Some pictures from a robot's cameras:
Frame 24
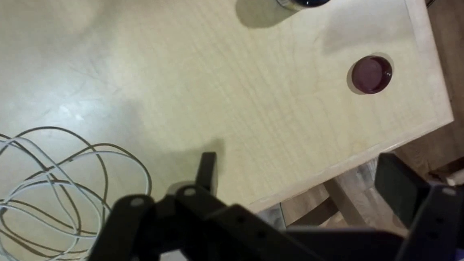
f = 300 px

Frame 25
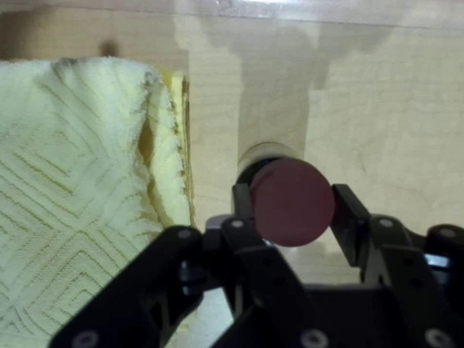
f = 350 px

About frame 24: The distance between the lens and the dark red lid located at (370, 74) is 31.9 centimetres.
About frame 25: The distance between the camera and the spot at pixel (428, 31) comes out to 23.2 centimetres.
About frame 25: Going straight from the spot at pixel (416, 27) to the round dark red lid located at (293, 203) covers 15.8 centimetres.
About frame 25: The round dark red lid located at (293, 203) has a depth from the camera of 16.2 centimetres.
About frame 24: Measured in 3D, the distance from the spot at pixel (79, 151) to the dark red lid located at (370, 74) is 33.6 centimetres.
